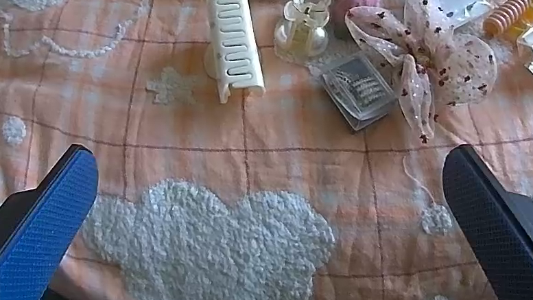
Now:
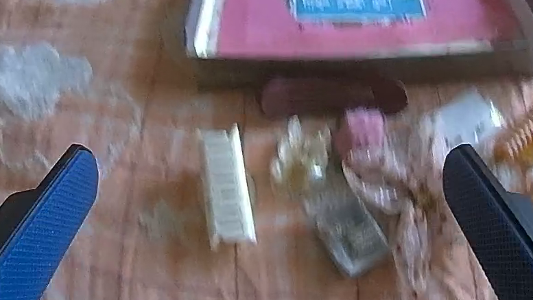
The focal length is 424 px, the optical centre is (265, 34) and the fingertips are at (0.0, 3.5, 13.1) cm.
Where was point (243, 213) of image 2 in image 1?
[251, 59]
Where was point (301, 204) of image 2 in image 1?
[305, 67]
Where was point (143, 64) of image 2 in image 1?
out of view
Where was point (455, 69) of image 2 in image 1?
out of view
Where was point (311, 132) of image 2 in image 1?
[313, 1]
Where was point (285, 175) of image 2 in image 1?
[289, 36]
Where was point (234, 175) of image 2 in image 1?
[242, 26]
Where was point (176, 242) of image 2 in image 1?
[184, 104]
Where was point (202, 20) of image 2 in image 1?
out of view
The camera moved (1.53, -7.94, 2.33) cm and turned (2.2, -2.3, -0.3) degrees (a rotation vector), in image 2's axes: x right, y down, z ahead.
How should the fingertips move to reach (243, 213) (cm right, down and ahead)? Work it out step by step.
In image 1: (251, 59)
Lens distortion: too large to triangulate
Depth ≈ 23.7 cm
Right of the camera ≈ -1.3 cm
Down from the camera ≈ 10.7 cm
Offset = (right, down, depth) - fingertips = (-1.3, 10.7, 23.7) - (0.0, 3.5, 13.1) = (-1.3, 7.2, 10.6) cm
Between the fingers? no
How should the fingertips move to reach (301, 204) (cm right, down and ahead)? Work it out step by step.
In image 1: (305, 67)
Lens distortion: too large to triangulate
Depth ≈ 26.4 cm
Right of the camera ≈ 2.4 cm
Down from the camera ≈ 11.3 cm
Offset = (right, down, depth) - fingertips = (2.4, 11.3, 26.4) - (0.0, 3.5, 13.1) = (2.4, 7.8, 13.3) cm
Between the fingers? no
